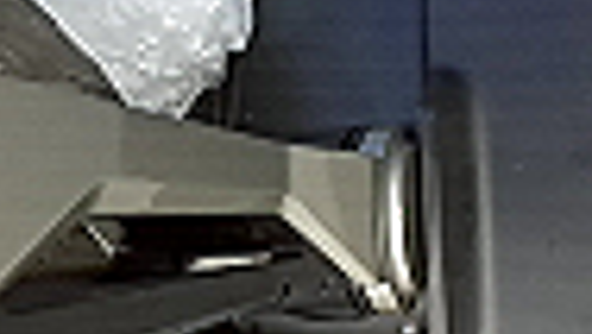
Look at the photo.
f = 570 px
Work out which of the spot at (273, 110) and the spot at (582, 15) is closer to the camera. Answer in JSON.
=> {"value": "spot at (582, 15)"}
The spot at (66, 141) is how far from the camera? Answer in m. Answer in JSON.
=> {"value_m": 0.16}
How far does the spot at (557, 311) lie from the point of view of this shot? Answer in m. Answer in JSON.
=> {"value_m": 0.34}
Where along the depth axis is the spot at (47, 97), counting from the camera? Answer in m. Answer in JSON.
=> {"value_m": 0.16}
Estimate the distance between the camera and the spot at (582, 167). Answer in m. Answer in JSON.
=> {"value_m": 0.37}
